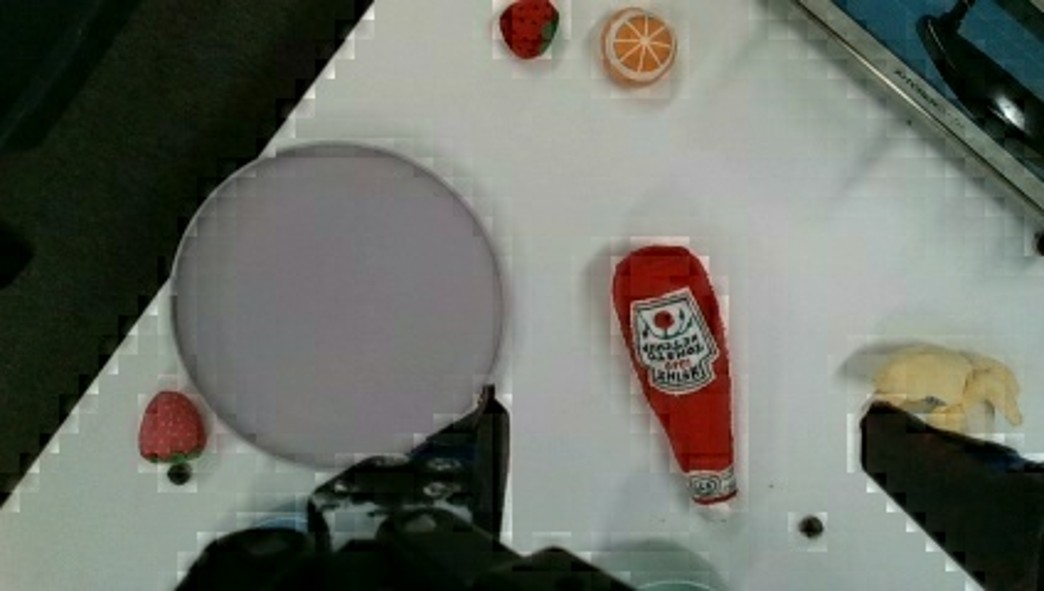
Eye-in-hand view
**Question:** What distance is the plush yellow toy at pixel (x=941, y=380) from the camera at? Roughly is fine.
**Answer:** 50 cm

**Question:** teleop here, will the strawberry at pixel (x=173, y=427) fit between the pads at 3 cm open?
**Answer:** nope

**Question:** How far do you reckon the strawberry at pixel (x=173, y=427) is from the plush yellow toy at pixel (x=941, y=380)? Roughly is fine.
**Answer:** 51 cm

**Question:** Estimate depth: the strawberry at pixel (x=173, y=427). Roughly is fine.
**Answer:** 52 cm

